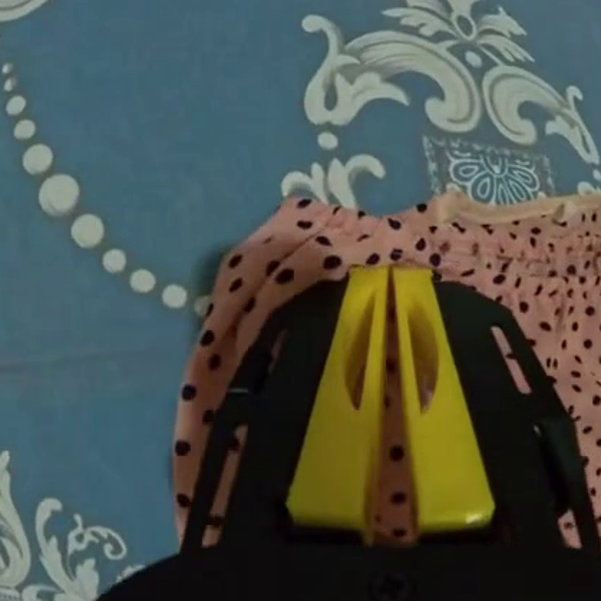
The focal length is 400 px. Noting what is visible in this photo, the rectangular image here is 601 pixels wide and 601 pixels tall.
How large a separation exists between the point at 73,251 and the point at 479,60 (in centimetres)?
29.6

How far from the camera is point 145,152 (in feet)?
0.643

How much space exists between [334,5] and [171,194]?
0.164m

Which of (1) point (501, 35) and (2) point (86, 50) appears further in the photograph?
(1) point (501, 35)

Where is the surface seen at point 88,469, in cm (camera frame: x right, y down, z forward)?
(-10.8, 8.2, 18.0)

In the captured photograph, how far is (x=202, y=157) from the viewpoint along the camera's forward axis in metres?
0.203

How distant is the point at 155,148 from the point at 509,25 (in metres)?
0.300

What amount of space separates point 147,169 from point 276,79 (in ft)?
0.290

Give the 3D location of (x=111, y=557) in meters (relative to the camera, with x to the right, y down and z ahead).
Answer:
(-0.104, 0.130, 0.177)

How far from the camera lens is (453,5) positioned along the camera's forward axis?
248mm

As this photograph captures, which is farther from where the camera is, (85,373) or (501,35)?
(501,35)

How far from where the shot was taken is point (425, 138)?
23.4 cm

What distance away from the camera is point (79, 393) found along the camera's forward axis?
183 millimetres

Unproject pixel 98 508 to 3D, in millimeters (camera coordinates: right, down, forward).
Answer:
(-106, 102, 179)

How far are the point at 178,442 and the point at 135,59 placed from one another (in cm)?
20.1

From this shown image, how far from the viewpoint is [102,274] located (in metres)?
0.189

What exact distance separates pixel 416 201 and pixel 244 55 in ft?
0.441

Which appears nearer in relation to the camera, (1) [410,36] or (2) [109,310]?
(2) [109,310]

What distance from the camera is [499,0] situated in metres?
0.262

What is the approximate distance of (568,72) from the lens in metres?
0.279

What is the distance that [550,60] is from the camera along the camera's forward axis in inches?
10.73
